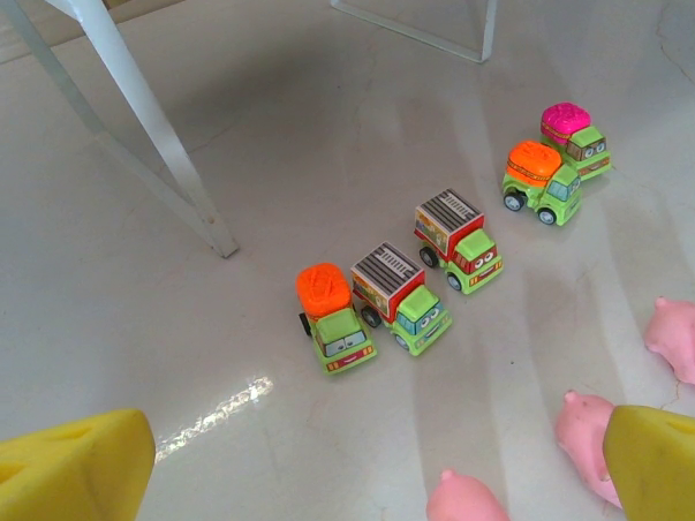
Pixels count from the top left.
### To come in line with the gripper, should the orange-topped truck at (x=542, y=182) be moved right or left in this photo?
Left.

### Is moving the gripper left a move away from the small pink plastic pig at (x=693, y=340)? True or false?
True.

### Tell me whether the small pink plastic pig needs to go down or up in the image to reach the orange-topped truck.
Up.

